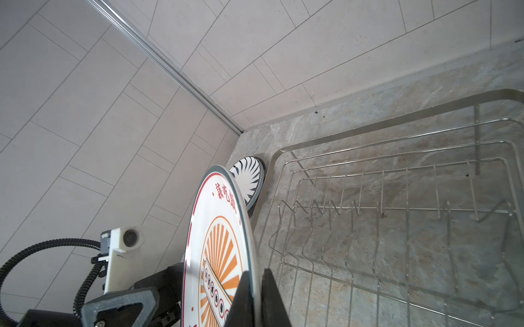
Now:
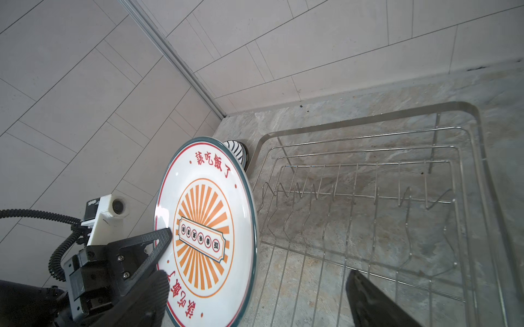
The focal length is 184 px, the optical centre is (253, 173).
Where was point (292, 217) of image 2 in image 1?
[315, 234]
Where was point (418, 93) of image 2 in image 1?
[451, 79]
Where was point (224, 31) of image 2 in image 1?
[231, 54]
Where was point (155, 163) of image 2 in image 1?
[181, 186]
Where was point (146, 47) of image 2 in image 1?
[165, 82]
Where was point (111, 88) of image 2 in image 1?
[138, 124]
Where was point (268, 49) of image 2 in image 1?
[275, 62]
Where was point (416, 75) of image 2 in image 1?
[446, 59]
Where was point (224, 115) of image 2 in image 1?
[242, 131]
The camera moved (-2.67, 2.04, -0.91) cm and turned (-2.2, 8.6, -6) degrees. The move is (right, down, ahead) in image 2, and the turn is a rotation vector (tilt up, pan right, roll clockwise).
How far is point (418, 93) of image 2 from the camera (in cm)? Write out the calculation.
In image 1: (451, 79)
Lens distortion: small, but non-square pixels can throw off triangulation
Estimated depth ≈ 36.9 cm
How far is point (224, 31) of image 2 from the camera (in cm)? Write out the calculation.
In image 1: (231, 54)
Lens distortion: small, but non-square pixels can throw off triangulation
Estimated depth ≈ 52.1 cm
